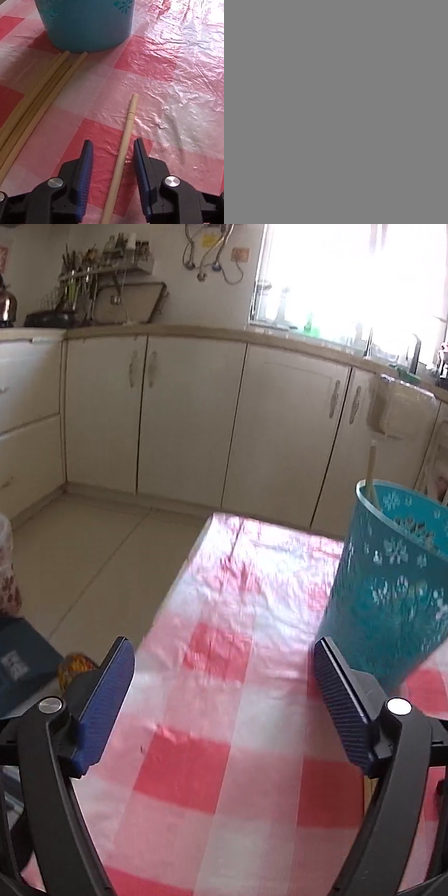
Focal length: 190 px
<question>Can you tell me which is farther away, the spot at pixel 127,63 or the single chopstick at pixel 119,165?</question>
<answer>The spot at pixel 127,63.</answer>
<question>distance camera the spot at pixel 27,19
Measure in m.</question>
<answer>Approximately 0.236 m.</answer>
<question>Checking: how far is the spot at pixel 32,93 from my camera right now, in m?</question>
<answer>Approximately 0.158 m.</answer>
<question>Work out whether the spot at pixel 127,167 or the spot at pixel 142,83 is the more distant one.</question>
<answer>The spot at pixel 142,83.</answer>
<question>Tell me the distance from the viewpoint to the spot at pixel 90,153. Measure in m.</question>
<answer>Approximately 0.113 m.</answer>
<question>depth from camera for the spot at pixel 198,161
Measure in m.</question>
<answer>Approximately 0.121 m.</answer>
